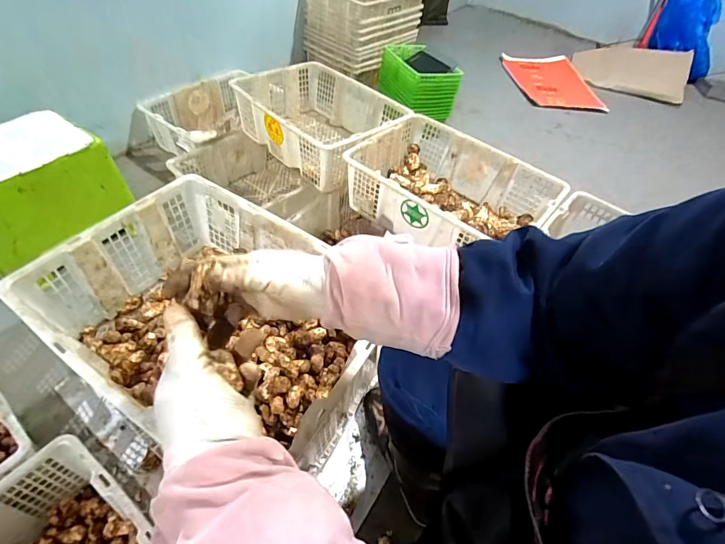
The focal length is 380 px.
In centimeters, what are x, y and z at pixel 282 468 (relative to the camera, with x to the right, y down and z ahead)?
(-5.6, 13.6, 26.3)

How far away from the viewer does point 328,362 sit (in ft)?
1.97

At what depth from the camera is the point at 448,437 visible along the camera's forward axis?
43.1 cm

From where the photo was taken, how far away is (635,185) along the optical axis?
6.691 feet

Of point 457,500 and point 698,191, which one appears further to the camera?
point 698,191

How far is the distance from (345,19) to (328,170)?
1015 millimetres

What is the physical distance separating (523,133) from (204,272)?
204.2 cm

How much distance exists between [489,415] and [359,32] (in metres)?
1.76

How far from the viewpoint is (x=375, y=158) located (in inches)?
41.90

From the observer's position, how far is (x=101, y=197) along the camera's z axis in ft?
3.21

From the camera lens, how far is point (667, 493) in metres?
0.15

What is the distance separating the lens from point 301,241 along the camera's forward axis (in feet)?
2.09

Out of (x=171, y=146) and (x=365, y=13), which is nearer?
(x=171, y=146)

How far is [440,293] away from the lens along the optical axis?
1.141ft

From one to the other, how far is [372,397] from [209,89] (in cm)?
138.0

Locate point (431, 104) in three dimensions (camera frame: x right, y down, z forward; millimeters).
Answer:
(303, -741, 1652)

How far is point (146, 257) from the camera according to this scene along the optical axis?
68.0 centimetres

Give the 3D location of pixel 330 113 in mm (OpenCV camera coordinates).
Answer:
(-126, -606, 1410)

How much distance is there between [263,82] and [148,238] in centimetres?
79.0

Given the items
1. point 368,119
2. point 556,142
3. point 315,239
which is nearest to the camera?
point 315,239

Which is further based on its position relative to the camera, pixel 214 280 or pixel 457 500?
pixel 457 500

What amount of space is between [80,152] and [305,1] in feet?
4.48

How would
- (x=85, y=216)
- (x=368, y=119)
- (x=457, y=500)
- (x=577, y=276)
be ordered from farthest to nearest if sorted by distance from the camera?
(x=368, y=119), (x=85, y=216), (x=457, y=500), (x=577, y=276)
